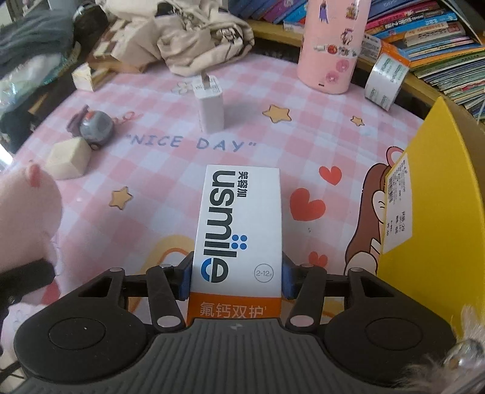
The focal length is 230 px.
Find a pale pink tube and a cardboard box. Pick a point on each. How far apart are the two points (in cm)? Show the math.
Pale pink tube: at (334, 23), depth ≈ 19.2 cm
Cardboard box: at (236, 268), depth ≈ 11.5 cm
Gap in the image plane ≈ 28.1 cm
Depth gap = 19.2 − 11.5 = 7.7 cm
Distance = √(gap in the image plane² + depth gap²) = √(28.1² + 7.7²) = 29.1 cm
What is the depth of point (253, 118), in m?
0.257
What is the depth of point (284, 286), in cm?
10.8
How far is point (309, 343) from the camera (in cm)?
4.8
